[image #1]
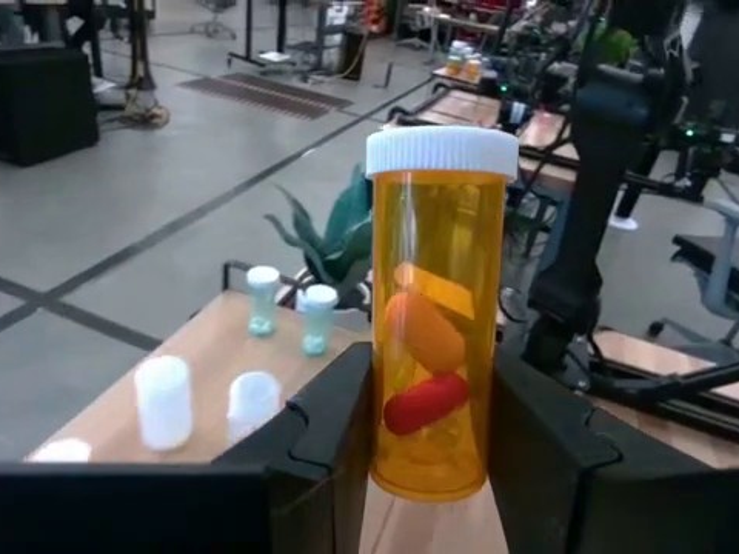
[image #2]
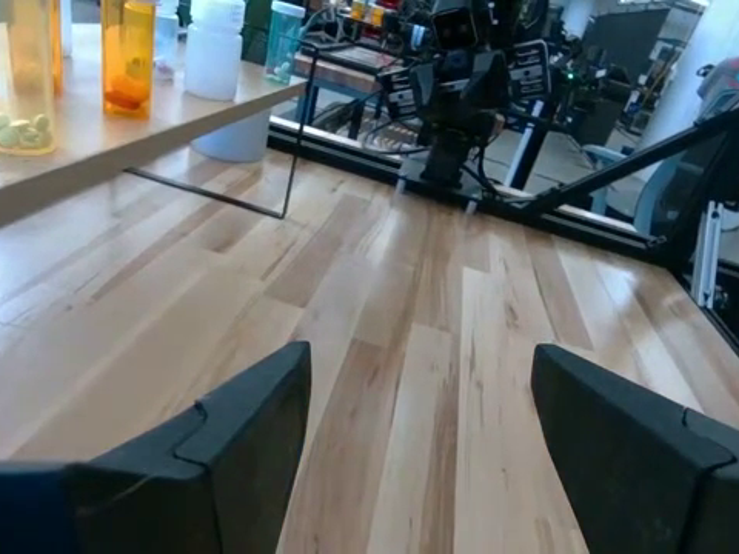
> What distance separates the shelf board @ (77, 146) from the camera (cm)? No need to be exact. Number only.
21
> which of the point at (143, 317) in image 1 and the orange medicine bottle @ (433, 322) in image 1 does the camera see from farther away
point at (143, 317) in image 1
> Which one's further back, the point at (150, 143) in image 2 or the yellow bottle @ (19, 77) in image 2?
point at (150, 143) in image 2
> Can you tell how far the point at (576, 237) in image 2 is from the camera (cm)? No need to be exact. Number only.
73
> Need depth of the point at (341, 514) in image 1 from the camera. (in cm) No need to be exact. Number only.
6
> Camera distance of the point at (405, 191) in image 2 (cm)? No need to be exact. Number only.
73
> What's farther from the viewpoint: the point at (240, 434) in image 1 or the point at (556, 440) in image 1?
point at (240, 434) in image 1
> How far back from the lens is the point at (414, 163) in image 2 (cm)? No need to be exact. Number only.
76
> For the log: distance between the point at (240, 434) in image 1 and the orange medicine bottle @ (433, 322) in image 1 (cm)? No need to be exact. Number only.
30
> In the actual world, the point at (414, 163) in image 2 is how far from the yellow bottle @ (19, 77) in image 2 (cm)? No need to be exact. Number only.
62
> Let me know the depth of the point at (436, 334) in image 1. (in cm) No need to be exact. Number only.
8
